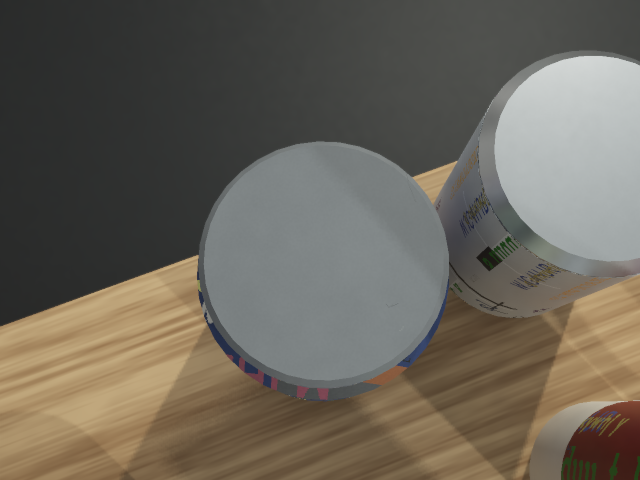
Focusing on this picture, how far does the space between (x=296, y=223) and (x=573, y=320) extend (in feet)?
0.528

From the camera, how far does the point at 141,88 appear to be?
1053 mm

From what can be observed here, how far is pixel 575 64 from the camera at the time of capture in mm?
224

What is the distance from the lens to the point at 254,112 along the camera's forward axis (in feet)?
3.431

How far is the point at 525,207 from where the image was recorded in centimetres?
21.3

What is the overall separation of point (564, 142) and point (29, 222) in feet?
3.037

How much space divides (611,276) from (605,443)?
0.060 meters

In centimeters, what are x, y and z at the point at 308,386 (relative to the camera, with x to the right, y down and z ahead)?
(-0.3, 4.2, 20.6)

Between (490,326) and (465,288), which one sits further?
(490,326)

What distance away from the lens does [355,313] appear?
209mm

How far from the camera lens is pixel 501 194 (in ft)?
0.704

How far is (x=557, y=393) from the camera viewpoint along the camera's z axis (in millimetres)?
308

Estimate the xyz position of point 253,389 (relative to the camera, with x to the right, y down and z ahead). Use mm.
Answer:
(-29, 65, 308)

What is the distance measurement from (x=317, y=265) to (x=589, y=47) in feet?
3.267

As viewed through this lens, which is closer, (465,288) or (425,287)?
(425,287)

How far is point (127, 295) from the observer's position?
31.7 cm

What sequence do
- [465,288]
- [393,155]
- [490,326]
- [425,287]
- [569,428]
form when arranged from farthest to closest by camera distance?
[393,155]
[490,326]
[465,288]
[569,428]
[425,287]
